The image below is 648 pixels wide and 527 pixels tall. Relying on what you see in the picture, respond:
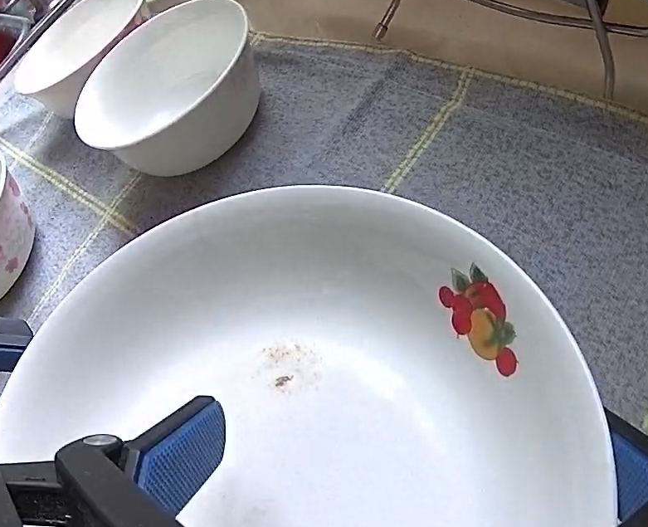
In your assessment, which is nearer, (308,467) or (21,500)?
(21,500)

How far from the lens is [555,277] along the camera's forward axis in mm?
223

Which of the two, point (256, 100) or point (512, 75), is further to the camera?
point (256, 100)

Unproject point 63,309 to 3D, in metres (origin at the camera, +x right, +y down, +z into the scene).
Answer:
(-0.073, 0.013, 0.161)

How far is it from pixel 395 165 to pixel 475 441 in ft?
0.566

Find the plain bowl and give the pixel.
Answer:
[172, 96]

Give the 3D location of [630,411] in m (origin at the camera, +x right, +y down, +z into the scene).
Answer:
(0.103, 0.051, 0.186)

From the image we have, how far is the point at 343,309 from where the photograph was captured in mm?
158

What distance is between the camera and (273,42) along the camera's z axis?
36.8 cm

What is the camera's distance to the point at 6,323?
0.589ft

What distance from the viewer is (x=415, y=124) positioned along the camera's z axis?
0.289 meters

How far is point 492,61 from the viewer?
0.959ft

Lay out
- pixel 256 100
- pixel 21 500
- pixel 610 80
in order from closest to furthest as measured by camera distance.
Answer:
pixel 21 500
pixel 610 80
pixel 256 100

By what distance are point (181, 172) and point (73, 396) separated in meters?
0.179

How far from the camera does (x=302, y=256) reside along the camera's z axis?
0.525 feet

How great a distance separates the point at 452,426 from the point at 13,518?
97 millimetres

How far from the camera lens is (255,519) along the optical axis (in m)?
0.144

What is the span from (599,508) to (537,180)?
17.9cm

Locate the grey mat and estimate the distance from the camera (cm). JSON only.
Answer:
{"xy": [587, 196], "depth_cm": 23.5}
